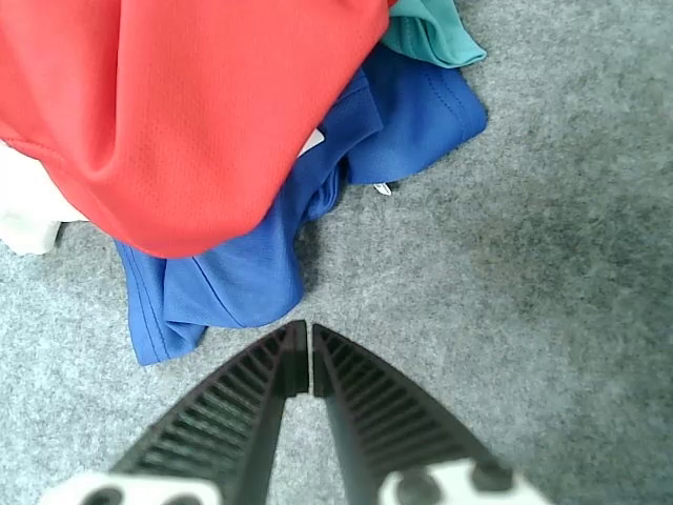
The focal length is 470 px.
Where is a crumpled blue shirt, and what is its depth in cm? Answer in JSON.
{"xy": [243, 274], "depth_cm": 22.9}
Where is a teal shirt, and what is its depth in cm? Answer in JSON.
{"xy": [431, 36], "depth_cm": 21.2}
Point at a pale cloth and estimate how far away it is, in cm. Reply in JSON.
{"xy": [26, 221], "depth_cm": 26.4}
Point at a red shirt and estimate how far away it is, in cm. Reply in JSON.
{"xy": [211, 105], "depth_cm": 13.3}
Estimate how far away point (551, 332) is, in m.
0.226
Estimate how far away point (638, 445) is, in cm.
21.6
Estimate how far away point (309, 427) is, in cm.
24.6
